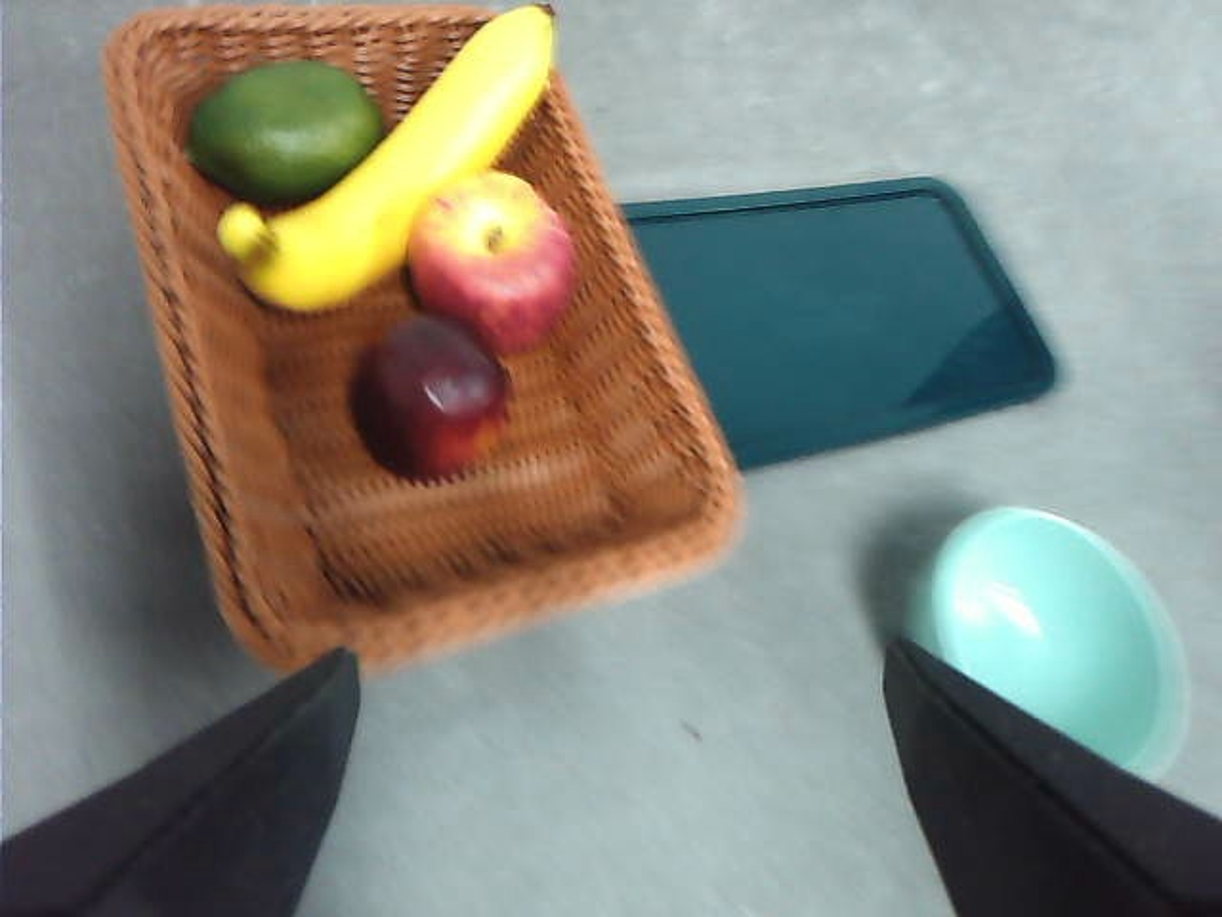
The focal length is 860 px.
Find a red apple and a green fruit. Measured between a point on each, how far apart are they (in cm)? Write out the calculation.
Red apple: pixel (489, 253), depth ≈ 35.3 cm
Green fruit: pixel (287, 128), depth ≈ 36.7 cm
Offset in the image plane ≈ 10.3 cm
Depth offset = 36.7 − 35.3 = 1.4 cm
Straight-line distance = √(offset in the image plane² + depth offset²) = √(10.3² + 1.4²) = 10.4 cm
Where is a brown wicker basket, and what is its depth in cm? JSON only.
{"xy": [608, 482], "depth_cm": 39.5}
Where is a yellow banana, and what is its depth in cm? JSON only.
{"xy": [308, 258], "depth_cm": 33.6}
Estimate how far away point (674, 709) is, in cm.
37.2
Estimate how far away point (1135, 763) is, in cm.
37.0
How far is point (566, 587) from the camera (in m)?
0.316
